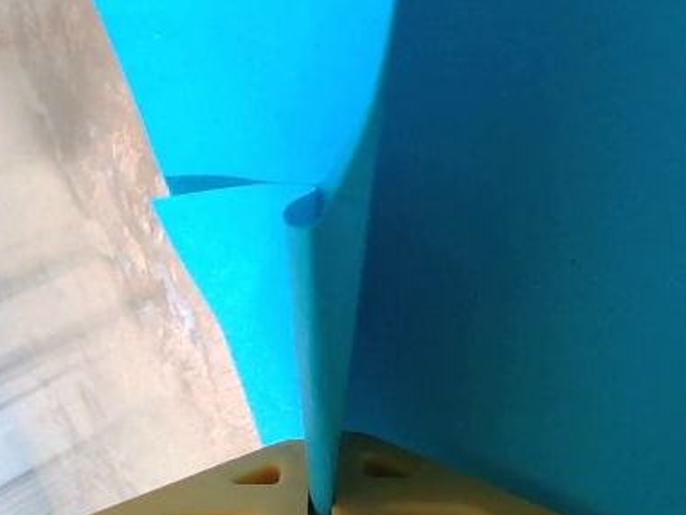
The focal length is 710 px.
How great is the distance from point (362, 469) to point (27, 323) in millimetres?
294

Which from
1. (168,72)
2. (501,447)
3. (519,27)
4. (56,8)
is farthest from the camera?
(56,8)

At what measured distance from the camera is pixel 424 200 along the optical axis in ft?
0.23

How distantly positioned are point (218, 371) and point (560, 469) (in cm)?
8.7

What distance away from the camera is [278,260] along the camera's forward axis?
0.327ft

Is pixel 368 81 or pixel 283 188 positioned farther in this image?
pixel 283 188

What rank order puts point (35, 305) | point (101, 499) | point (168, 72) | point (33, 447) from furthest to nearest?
point (33, 447)
point (101, 499)
point (35, 305)
point (168, 72)

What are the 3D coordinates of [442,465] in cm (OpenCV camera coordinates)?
(1.1, 2.4, 8.4)

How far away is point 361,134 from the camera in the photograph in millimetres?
73

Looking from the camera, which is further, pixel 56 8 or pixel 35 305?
pixel 35 305

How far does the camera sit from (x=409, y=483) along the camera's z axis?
0.257ft

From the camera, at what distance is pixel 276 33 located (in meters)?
0.08

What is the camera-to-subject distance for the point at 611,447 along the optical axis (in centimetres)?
6.5

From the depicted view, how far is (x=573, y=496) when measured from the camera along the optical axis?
71 mm

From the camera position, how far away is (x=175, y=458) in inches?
7.96

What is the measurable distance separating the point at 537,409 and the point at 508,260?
1.6cm

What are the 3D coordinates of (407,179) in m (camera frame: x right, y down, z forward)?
(0.006, -0.008, 0.071)

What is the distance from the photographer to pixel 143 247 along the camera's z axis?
5.99 inches

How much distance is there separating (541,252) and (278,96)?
0.129 ft

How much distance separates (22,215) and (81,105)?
11.1 centimetres

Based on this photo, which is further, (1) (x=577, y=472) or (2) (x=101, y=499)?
(2) (x=101, y=499)

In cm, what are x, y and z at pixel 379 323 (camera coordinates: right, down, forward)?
(0.4, 0.8, 8.5)
